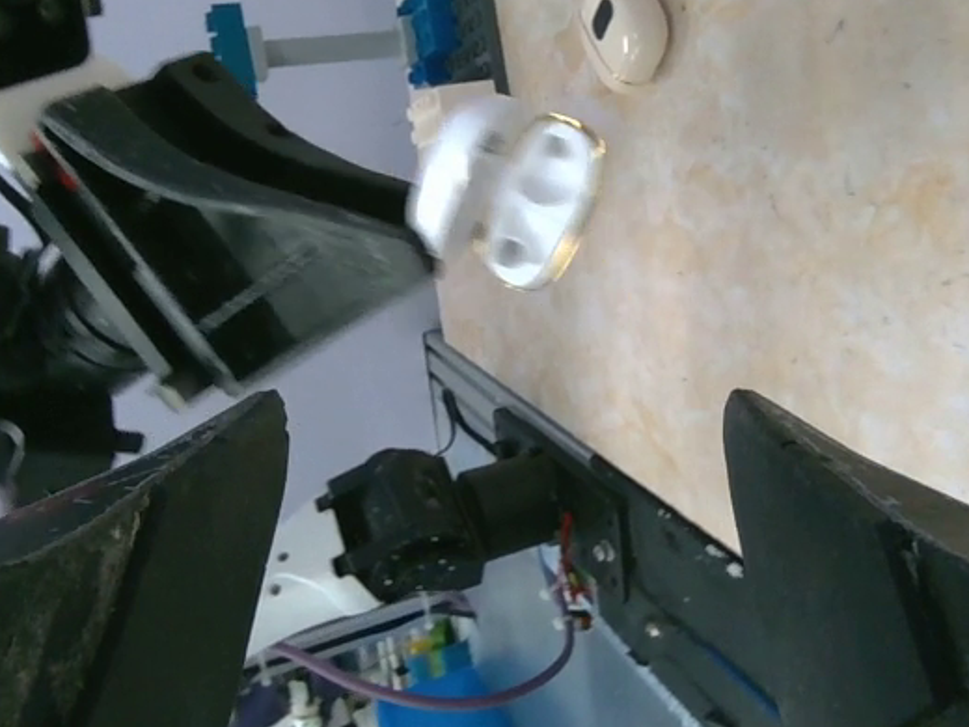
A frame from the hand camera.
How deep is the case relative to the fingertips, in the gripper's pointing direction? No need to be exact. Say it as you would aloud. three inches
